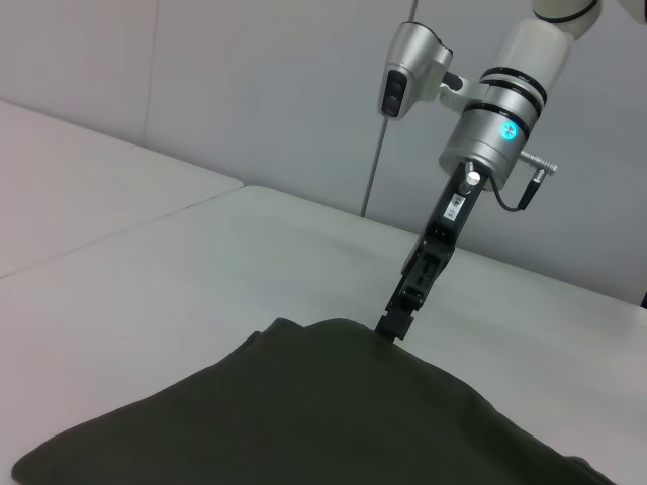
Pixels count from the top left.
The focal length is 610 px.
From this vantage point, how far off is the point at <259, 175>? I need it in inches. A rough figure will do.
The camera is 36 inches from the point at <259, 175>.
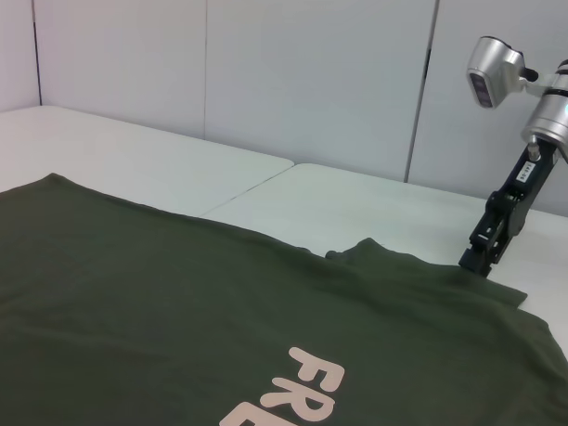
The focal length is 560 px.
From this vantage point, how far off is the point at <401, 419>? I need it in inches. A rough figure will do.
The camera is 15 inches from the point at <401, 419>.
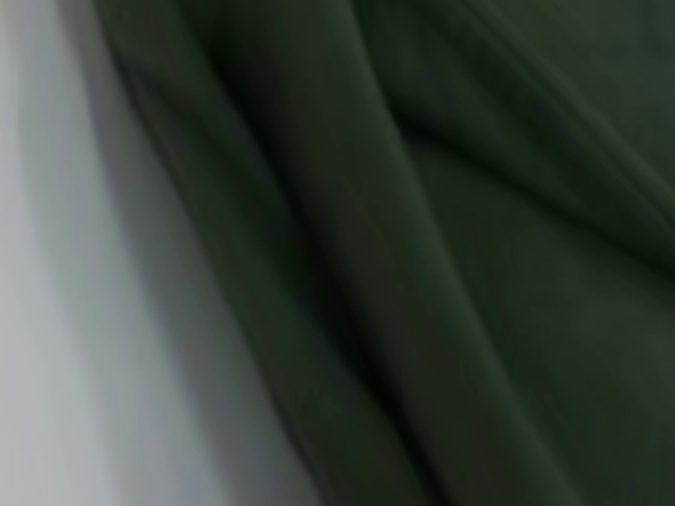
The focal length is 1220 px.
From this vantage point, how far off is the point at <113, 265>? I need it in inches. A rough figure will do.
The camera is 8 inches from the point at <113, 265>.
